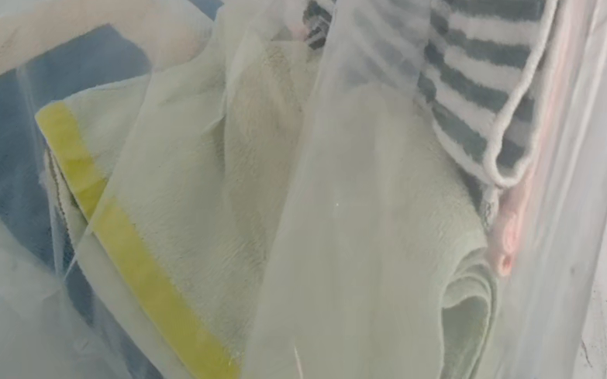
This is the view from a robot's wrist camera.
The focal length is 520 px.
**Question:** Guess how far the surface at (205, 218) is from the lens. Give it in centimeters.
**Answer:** The camera sees the surface at (205, 218) at a depth of 35.7 cm.

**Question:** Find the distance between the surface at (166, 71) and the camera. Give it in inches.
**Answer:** The surface at (166, 71) sits 16.1 in from the camera.

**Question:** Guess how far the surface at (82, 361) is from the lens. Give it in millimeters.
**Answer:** The distance between the lens and the surface at (82, 361) is 338 mm.

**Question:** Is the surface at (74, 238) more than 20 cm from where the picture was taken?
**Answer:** yes

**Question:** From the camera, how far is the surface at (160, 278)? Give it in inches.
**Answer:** The surface at (160, 278) is at a depth of 13.5 in.

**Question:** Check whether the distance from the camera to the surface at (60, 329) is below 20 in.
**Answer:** yes

